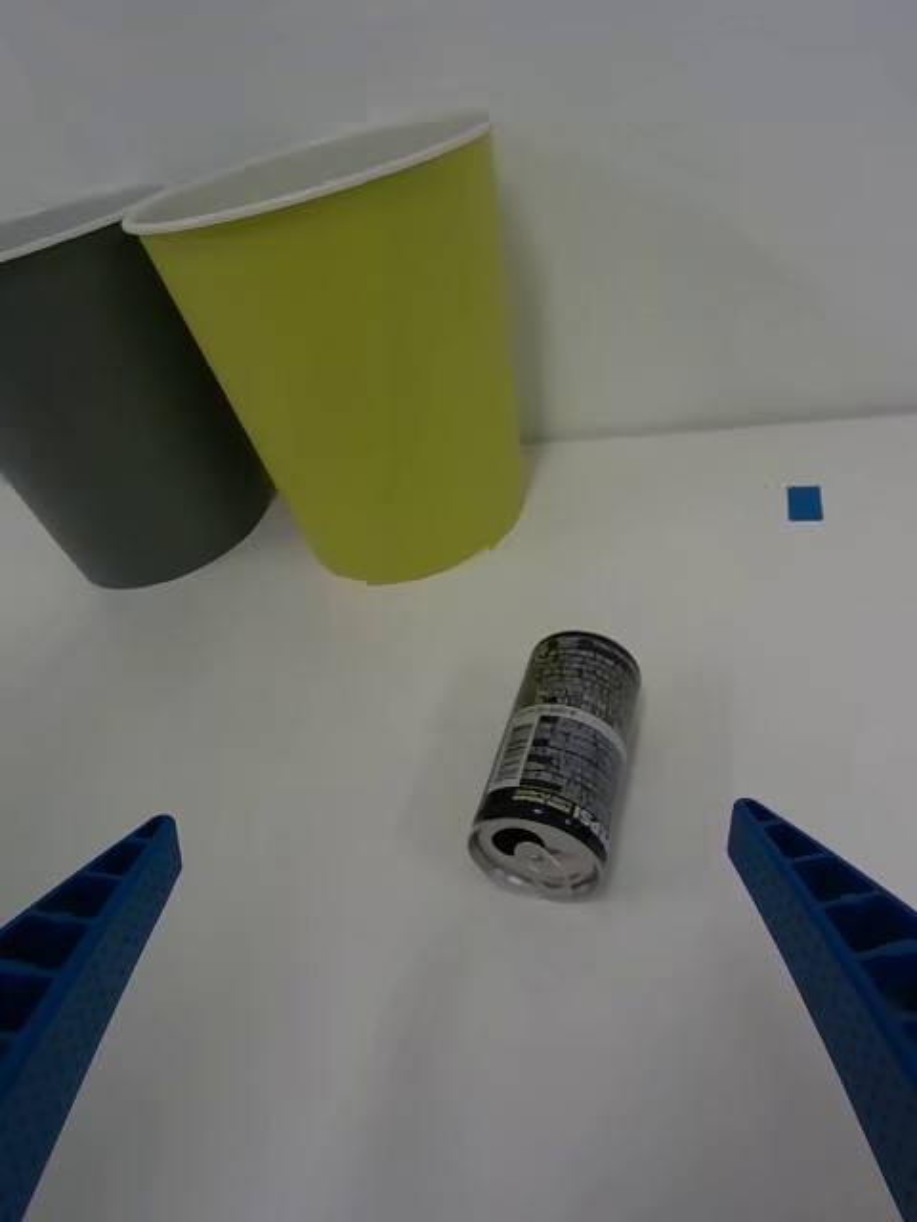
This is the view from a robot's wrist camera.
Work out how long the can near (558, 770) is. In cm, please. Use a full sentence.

In real life, the can near (558, 770) is about 11.1 centimetres long.

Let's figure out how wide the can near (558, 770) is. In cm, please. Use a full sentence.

The real-world width of the can near (558, 770) is close to 5.0 centimetres.

